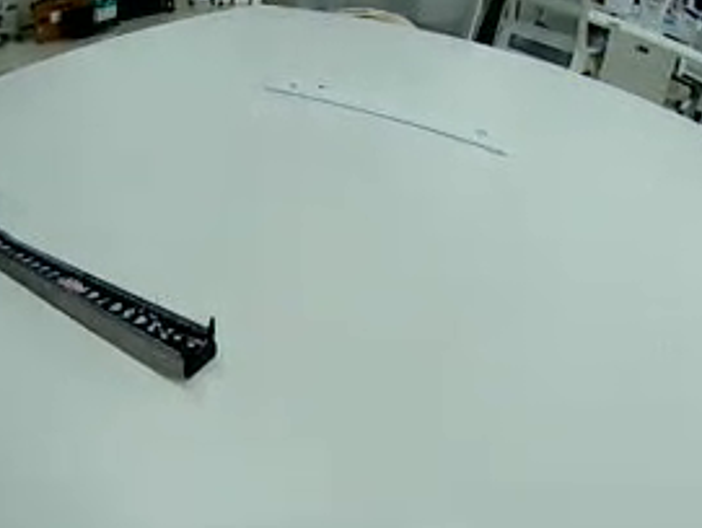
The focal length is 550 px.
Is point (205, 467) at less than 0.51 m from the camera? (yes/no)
Yes.
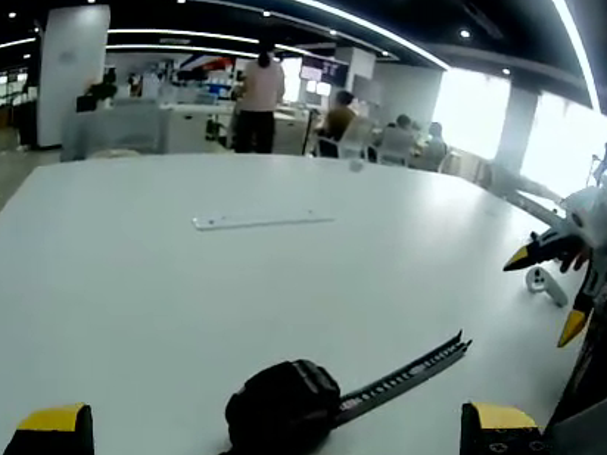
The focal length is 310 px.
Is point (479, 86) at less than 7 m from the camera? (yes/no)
Yes.
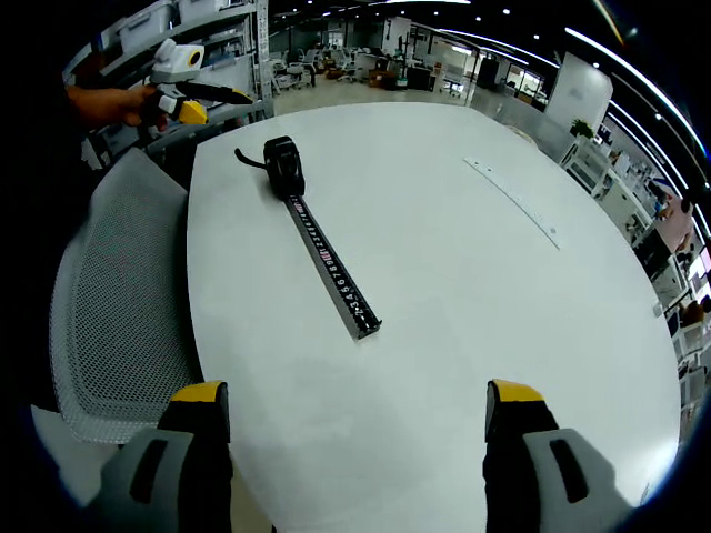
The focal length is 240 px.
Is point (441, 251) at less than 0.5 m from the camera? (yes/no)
Yes.
